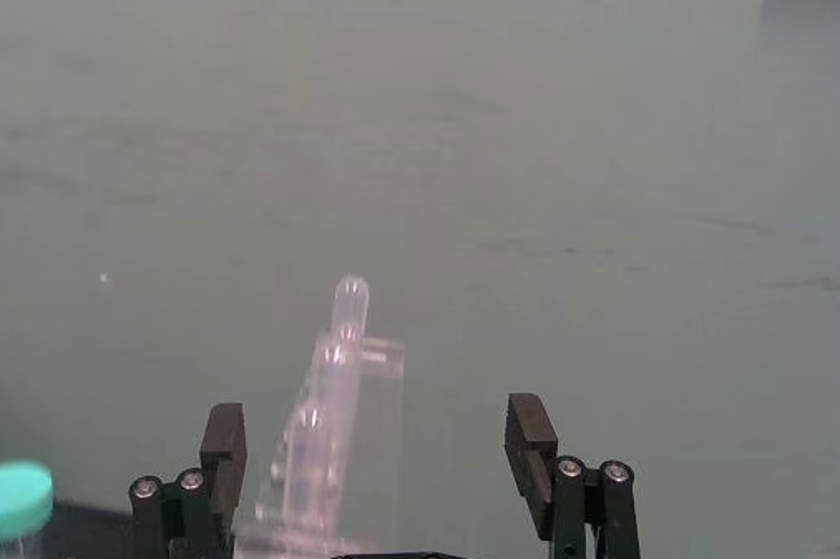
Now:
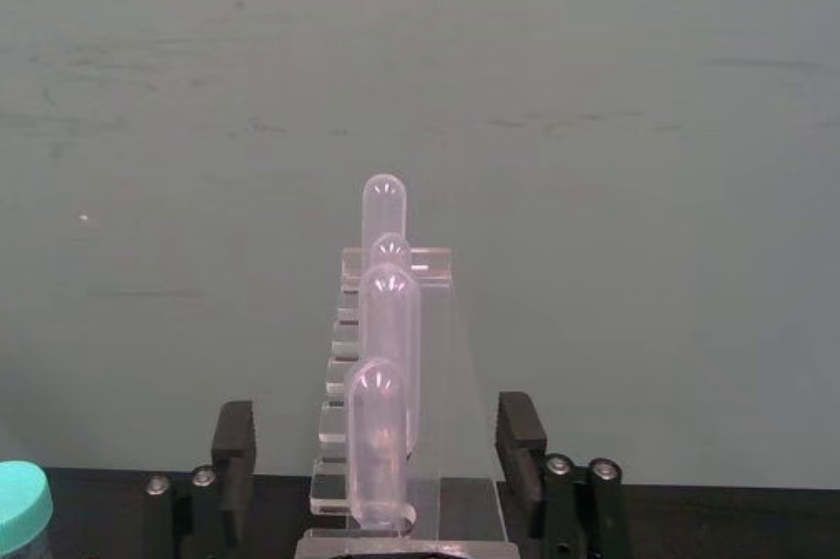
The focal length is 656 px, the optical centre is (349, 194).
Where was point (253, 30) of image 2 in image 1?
[280, 135]
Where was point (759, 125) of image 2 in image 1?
[717, 279]
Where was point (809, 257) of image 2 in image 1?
[761, 410]
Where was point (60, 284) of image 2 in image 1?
[68, 335]
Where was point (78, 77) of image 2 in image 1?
[123, 153]
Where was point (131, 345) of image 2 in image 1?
[121, 403]
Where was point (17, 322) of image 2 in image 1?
[21, 365]
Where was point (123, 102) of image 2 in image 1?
[157, 180]
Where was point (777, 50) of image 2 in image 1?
[736, 215]
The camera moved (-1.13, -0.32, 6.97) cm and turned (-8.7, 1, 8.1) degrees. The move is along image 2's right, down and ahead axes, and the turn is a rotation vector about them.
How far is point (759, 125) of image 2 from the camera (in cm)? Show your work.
Same point in image 1: (717, 279)
Lens distortion: small
Without the rotation = (717, 279) rotated by (8.7, -1, -8.1) degrees = (703, 128)
Shift in x = 703 - 759 = -56 px
Pixels from centre = 703 - 349 = 354 px
Depth = (focal length * move right - pixels from centre * move ahead) / shift = (656 * (-1.13) - 354 * 6.97) / (-56) = (-741.28 - 2467.38) / (-56) = -3208.66 / (-56) = 57.3 cm
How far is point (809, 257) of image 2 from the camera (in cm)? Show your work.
Same point in image 1: (761, 410)
Lens distortion: small
Without the rotation = (761, 410) rotated by (8.7, -1, -8.1) degrees = (751, 247)
Shift in x = 751 - 809 = -58 px
Pixels from centre = 751 - 349 = 402 px
Depth = (focal length * move right - pixels from centre * move ahead) / shift = (656 * (-1.13) - 402 * 6.97) / (-58) = (-741.28 - 2801.94) / (-58) = -3543.22 / (-58) = 61.1 cm
